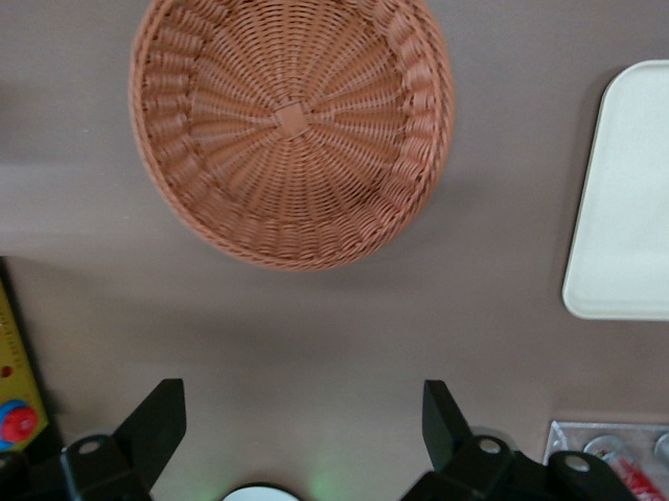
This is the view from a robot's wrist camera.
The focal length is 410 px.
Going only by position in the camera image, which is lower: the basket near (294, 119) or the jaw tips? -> the jaw tips
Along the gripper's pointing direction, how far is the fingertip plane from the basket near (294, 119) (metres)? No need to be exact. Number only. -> 0.27
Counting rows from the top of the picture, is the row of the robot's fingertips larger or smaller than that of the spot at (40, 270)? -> larger
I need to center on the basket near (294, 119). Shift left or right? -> left
